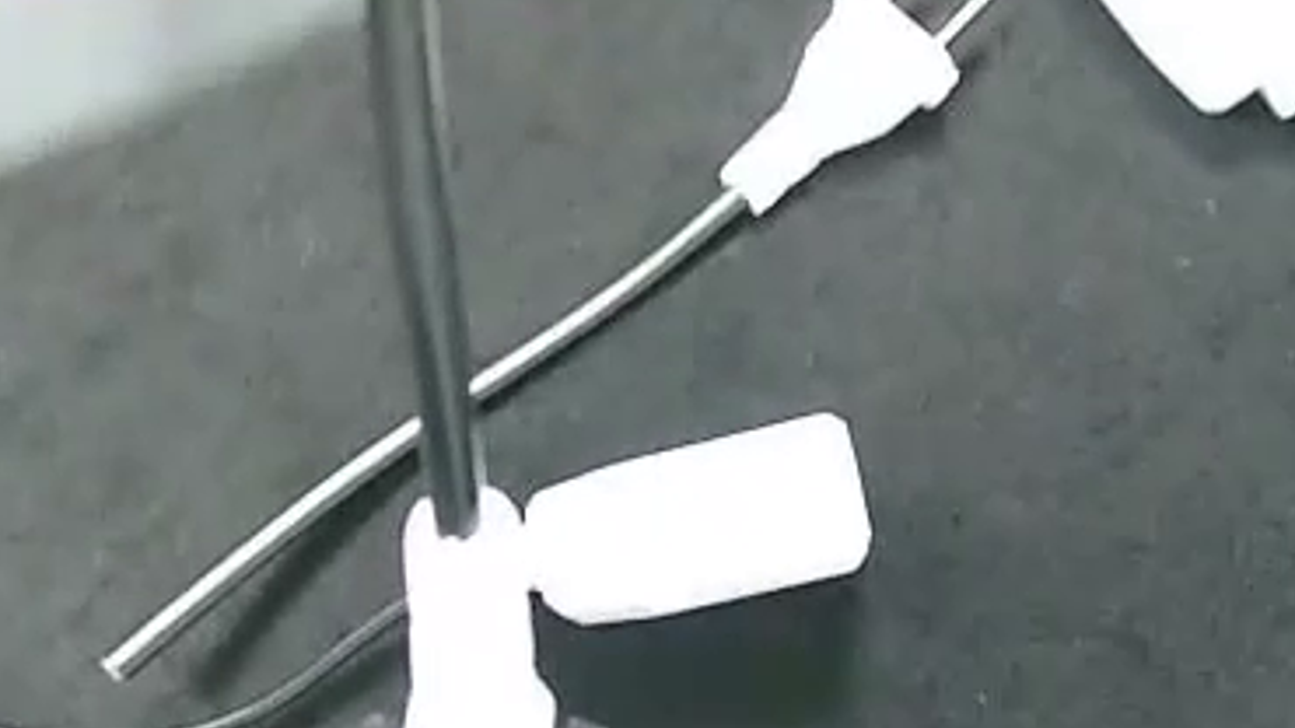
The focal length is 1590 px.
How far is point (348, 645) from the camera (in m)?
0.25
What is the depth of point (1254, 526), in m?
0.26
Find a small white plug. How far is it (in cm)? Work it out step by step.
Pixel: (873, 68)
Opposite edges: (806, 51), (909, 118)
Apparent size = sqrt((909 - 806)^2 + (118 - 51)^2) = 123 px
Actual size ≈ 2.0 cm
Distance = focal length * actual size / apparent size = 1590 * 2.0 / 123 = 25.9 cm
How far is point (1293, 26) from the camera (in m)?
0.26
